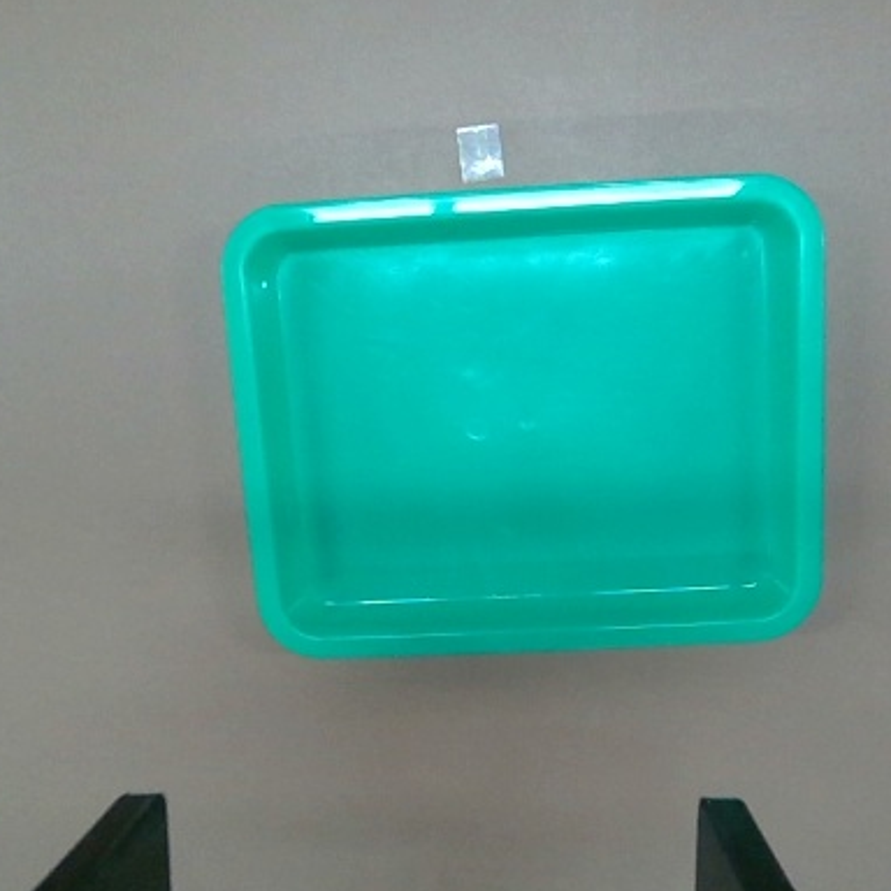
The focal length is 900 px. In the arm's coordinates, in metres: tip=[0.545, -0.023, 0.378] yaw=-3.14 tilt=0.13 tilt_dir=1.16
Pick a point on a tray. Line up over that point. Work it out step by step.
Tray: pixel (534, 428)
Spot straight below the gripper: (508, 450)
Gap right in the picture: about 0.015 m
Gap up in the picture: about 0.013 m
Picture right, in the arm's axes = (cos(yaw), sin(yaw)) = (cos(-3.14), sin(-3.14)) = (-1.000, -0.002)
Picture up, in the arm's axes = (-sin(yaw), cos(yaw)) = (0.002, -1.000)
Move = gap right * picture right + gap up * picture up = 0.015 * (-1.000, -0.002) + 0.013 * (0.002, -1.000) = (-0.015, -0.013) m
Goal = tip + move = (0.545, -0.023) + (-0.015, -0.013) = (0.530, -0.036) m
Length of the move = sqrt((-0.015)^2 + (-0.013)^2) = 0.01985 m
Lined up before moving (within 0.02 m)? 0.01985 < 0.02, so yes
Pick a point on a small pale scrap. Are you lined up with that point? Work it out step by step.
Small pale scrap: pixel (481, 161)
Spot straight below the gripper: (508, 450)
Gap right in the picture: about -0.014 m
Gap up in the picture: about 0.166 m
Picture right, in the arm's axes = (cos(yaw), sin(yaw)) = (cos(-3.14), sin(-3.14)) = (-1.000, -0.002)
Picture up, in the arm's axes = (-sin(yaw), cos(yaw)) = (0.002, -1.000)
Move = gap right * picture right + gap up * picture up = -0.014 * (-1.000, -0.002) + 0.166 * (0.002, -1.000) = (0.014, -0.166) m
Goal = tip + move = (0.545, -0.023) + (0.014, -0.166) = (0.559, -0.189) m
Length of the move = sqrt(0.014^2 + (-0.166)^2) = 0.167 m
Lined up (within 0.02 m)? 0.167 >= 0.02, so no
